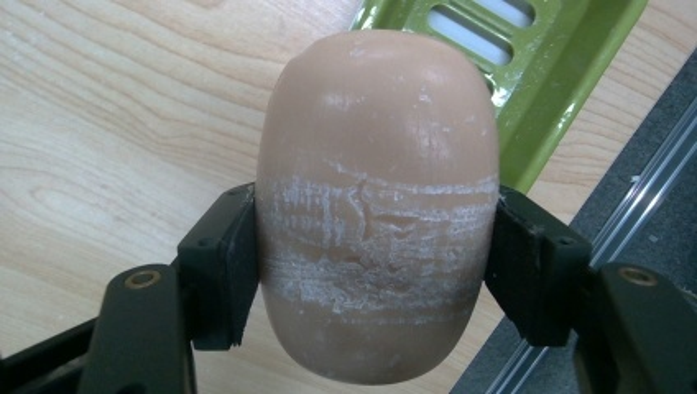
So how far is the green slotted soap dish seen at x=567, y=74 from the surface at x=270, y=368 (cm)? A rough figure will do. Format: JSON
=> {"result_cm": 21}
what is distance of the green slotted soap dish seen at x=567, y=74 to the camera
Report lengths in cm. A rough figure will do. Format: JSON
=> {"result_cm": 15}
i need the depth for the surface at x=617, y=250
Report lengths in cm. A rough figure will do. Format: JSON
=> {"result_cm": 99}
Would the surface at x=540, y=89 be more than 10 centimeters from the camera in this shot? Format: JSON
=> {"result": true}
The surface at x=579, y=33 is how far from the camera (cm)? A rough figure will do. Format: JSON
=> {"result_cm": 15}
